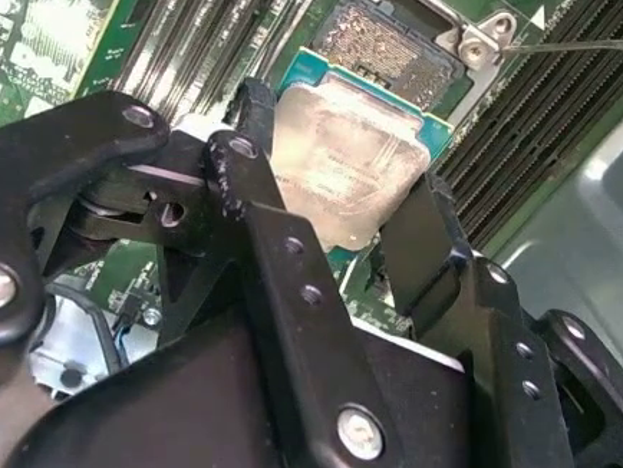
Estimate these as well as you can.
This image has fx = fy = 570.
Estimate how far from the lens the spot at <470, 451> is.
3.1 inches
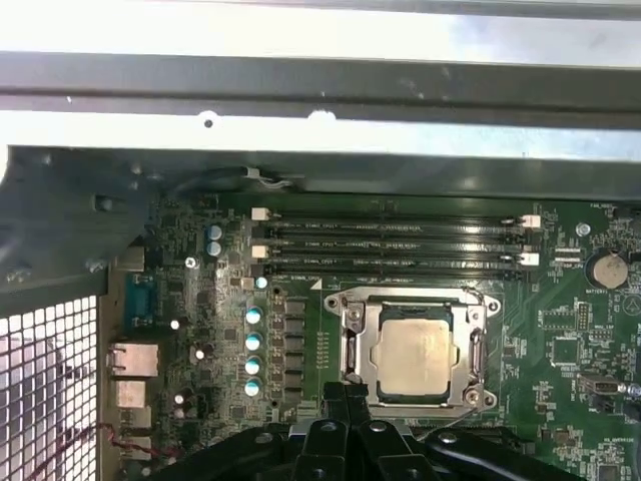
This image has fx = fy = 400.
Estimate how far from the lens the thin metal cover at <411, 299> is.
9.0 inches
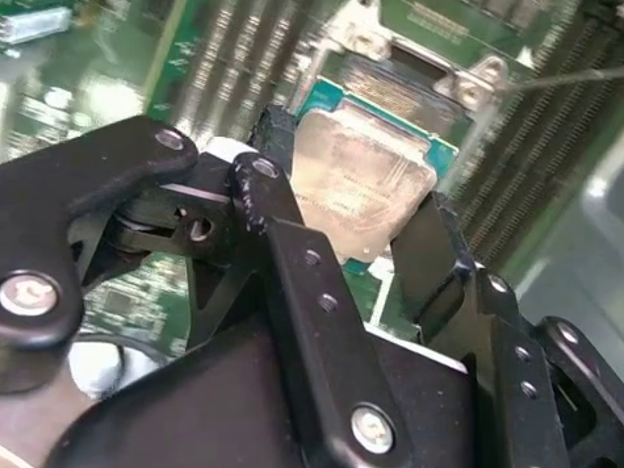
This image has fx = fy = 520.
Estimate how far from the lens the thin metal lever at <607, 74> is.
7.7 inches
